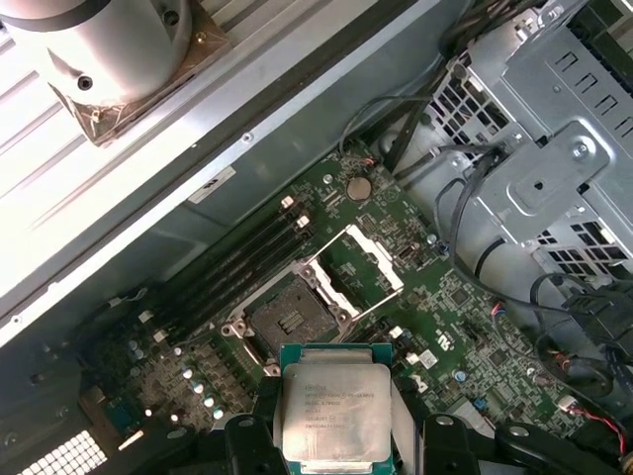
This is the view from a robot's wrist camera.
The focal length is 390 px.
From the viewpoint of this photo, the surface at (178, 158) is 7.3 inches away.
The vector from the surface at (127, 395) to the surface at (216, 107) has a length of 10.4 inches.
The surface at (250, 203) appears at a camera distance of 12.3 inches.
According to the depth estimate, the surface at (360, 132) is 13.5 inches from the camera.
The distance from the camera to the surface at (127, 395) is 12.8 inches.
